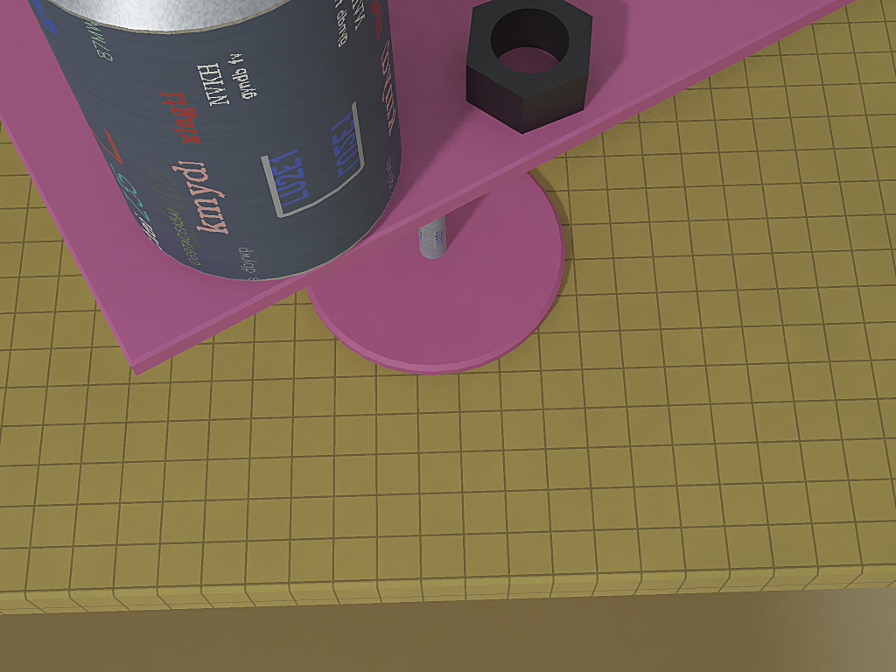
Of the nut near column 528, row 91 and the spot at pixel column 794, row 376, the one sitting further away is the spot at pixel column 794, row 376.
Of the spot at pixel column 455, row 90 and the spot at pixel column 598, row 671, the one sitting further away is the spot at pixel column 598, row 671.
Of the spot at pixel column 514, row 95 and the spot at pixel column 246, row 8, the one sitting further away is the spot at pixel column 514, row 95.
